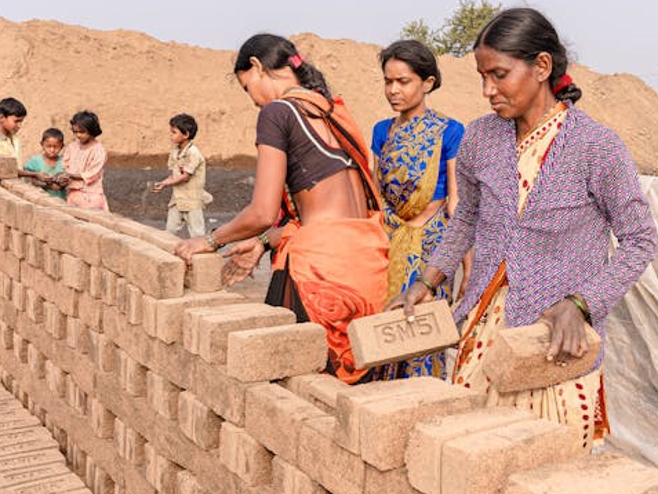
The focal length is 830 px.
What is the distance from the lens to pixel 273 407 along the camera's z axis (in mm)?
2566

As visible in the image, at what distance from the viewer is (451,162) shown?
3.72m

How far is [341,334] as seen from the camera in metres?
3.15

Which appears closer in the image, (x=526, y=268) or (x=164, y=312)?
(x=526, y=268)

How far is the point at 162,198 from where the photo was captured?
16.9 metres

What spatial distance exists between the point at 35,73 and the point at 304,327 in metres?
20.6

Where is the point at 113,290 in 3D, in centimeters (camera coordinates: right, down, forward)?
(-97, 19, 384)

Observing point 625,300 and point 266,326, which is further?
point 625,300

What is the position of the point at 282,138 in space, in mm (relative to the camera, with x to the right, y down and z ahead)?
(-166, -392, 2985)

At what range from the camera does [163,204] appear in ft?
54.8

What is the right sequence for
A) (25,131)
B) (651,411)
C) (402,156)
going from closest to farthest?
(402,156)
(651,411)
(25,131)

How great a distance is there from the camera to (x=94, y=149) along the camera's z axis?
7237 millimetres

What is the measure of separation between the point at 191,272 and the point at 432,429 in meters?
1.73

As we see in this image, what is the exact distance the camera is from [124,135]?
20594 mm

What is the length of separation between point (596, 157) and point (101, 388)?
2739 mm

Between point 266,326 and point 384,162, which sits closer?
point 266,326

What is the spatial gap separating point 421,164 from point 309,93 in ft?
2.67

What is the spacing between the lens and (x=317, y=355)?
2815 mm

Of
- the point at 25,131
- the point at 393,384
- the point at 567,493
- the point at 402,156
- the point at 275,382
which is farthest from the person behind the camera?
the point at 25,131

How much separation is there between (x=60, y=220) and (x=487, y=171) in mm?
2844

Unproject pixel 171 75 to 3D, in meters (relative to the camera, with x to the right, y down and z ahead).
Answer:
(-4.25, -4.69, 22.70)

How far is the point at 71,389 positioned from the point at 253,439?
2128mm

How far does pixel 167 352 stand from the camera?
3324 millimetres
